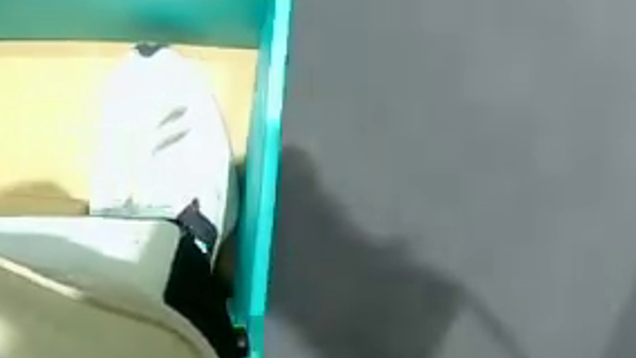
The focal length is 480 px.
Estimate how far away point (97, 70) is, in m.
0.373
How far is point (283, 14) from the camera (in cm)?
24.8
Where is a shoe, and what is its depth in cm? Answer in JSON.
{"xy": [160, 146], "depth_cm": 30.2}
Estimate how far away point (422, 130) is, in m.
0.397
